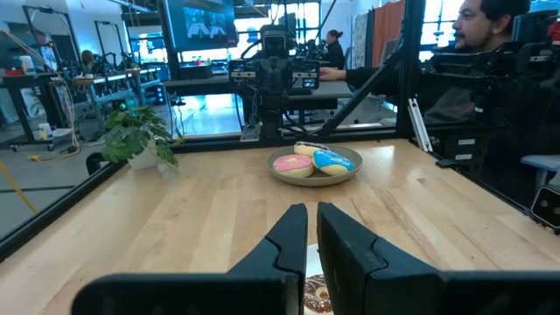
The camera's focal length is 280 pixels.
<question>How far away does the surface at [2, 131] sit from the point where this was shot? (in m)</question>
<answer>3.751 meters.</answer>
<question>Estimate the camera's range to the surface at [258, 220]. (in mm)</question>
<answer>441 millimeters.</answer>
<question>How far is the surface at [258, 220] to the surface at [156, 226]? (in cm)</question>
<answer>16.0 centimeters.</answer>
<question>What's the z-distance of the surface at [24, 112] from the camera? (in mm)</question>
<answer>3589 millimeters.</answer>
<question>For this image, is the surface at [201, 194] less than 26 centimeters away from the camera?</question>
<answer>Nope.</answer>
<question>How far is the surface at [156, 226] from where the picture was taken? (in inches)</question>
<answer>17.3 inches.</answer>
